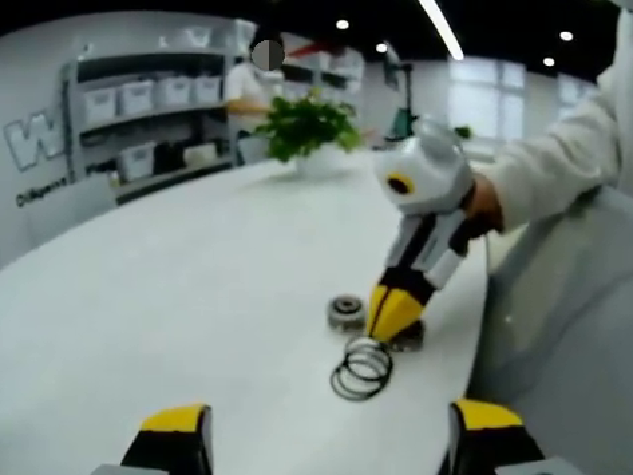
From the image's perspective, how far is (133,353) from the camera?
0.246m

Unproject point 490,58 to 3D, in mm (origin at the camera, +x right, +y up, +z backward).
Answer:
(2870, 3185, -3467)

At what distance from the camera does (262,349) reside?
0.835ft

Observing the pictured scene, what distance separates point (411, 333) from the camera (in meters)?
0.240

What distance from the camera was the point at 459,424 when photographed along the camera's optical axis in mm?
76

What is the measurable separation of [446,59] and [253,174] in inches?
185.28

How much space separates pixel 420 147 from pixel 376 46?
5505 mm

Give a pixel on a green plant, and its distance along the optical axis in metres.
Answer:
[311, 125], 0.875 metres

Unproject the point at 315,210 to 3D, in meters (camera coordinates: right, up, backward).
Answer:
(-0.003, 0.061, -0.647)

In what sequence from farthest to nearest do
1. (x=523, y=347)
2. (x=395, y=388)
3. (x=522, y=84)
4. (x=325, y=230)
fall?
(x=522, y=84) > (x=325, y=230) > (x=523, y=347) > (x=395, y=388)

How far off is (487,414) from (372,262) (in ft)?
1.074

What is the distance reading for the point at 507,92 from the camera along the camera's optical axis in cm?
348.7

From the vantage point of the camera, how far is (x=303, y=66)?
297.4 cm

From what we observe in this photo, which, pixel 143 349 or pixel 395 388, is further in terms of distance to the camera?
pixel 143 349

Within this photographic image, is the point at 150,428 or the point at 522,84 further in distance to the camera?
the point at 522,84

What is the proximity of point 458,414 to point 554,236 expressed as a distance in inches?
12.28

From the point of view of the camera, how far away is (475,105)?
12.706 ft

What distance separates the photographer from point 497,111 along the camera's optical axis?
369.2 cm
